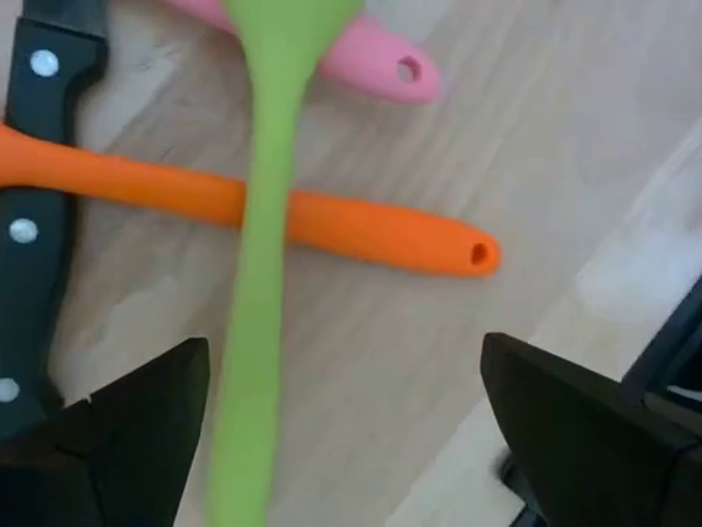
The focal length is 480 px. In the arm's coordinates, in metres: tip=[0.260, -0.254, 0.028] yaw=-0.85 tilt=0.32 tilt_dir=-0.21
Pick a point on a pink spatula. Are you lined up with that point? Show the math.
Pink spatula: pixel (375, 60)
Spot straight below the gripper: (304, 316)
Offset right in the image ≈ 0.013 m
Offset up in the image ≈ 0.068 m
Image right, in the arm's axes = (cos(yaw), sin(yaw)) = (cos(-0.85), sin(-0.85)) = (0.660, -0.751)
Image up, in the arm's axes = (-sin(yaw), cos(yaw)) = (0.751, 0.660)
Move = offset right × image right + offset up × image up = 0.013 × (0.660, -0.751) + 0.068 × (0.751, 0.660) = (0.060, 0.035) m
Goal = tip + move = (0.260, -0.254) + (0.060, 0.035) = (0.320, -0.219) m
Length of the move = √(0.060² + 0.035²) = 0.069 m
Lined up (within 0.02 m)? 0.069 ≥ 0.02, so no
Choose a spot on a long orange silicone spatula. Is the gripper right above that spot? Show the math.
Long orange silicone spatula: pixel (47, 174)
Spot straight below the gripper: (304, 316)
Offset right in the image ≈ -0.063 m
Offset up in the image ≈ 0.041 m
Image right, in the arm's axes = (cos(yaw), sin(yaw)) = (cos(-0.85), sin(-0.85)) = (0.660, -0.751)
Image up, in the arm's axes = (-sin(yaw), cos(yaw)) = (0.751, 0.660)
Move = offset right × image right + offset up × image up = -0.063 × (0.660, -0.751) + 0.041 × (0.751, 0.660) = (-0.011, 0.074) m
Goal = tip + move = (0.260, -0.254) + (-0.011, 0.074) = (0.249, -0.180) m
Length of the move = √((-0.011)² + 0.074²) = 0.075 m
Lined up (within 0.02 m)? 0.075 ≥ 0.02, so no
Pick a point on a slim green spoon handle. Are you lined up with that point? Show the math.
Slim green spoon handle: pixel (253, 337)
Spot straight below the gripper: (304, 316)
Offset right in the image ≈ -0.018 m
Offset up in the image ≈ 0.001 m
Image right, in the arm's axes = (cos(yaw), sin(yaw)) = (cos(-0.85), sin(-0.85)) = (0.660, -0.751)
Image up, in the arm's axes = (-sin(yaw), cos(yaw)) = (0.751, 0.660)
Move = offset right × image right + offset up × image up = -0.018 × (0.660, -0.751) + 0.001 × (0.751, 0.660) = (-0.011, 0.014) m
Goal = tip + move = (0.260, -0.254) + (-0.011, 0.014) = (0.249, -0.240) m
Length of the move = √((-0.011)² + 0.014²) = 0.018 m
Lined up (within 0.02 m)? 0.018 < 0.02, so yes
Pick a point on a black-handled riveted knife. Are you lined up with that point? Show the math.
Black-handled riveted knife: pixel (24, 249)
Spot straight below the gripper: (304, 316)
Offset right in the image ≈ -0.071 m
Offset up in the image ≈ 0.024 m
Image right, in the arm's axes = (cos(yaw), sin(yaw)) = (cos(-0.85), sin(-0.85)) = (0.660, -0.751)
Image up, in the arm's axes = (-sin(yaw), cos(yaw)) = (0.751, 0.660)
Move = offset right × image right + offset up × image up = -0.071 × (0.660, -0.751) + 0.024 × (0.751, 0.660) = (-0.029, 0.069) m
Goal = tip + move = (0.260, -0.254) + (-0.029, 0.069) = (0.231, -0.185) m
Length of the move = √((-0.029)² + 0.069²) = 0.075 m
Lined up (within 0.02 m)? 0.075 ≥ 0.02, so no
